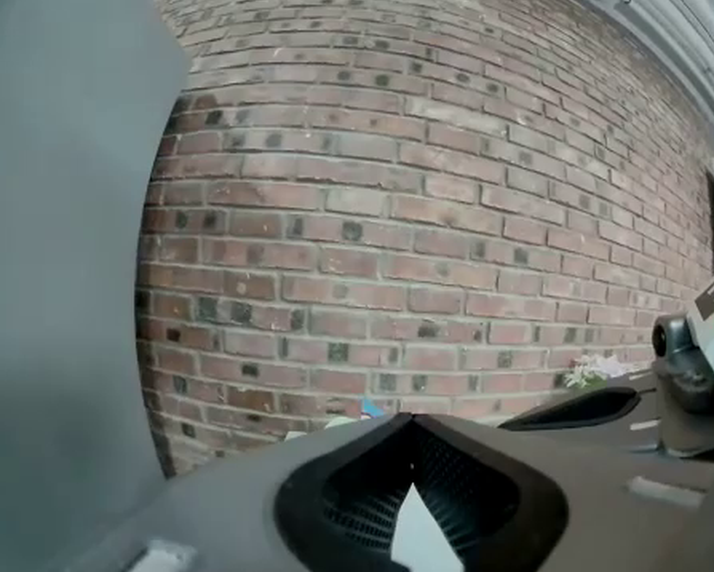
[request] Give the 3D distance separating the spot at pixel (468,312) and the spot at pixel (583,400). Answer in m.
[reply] 0.354 metres.
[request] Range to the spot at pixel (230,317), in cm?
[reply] 45.4 centimetres.
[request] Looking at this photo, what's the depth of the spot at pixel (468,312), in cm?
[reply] 43.8 centimetres.
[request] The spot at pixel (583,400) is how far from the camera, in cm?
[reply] 9.5 centimetres.
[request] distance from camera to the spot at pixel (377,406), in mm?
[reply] 450 millimetres.
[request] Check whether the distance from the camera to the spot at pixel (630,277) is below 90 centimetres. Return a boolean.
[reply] True
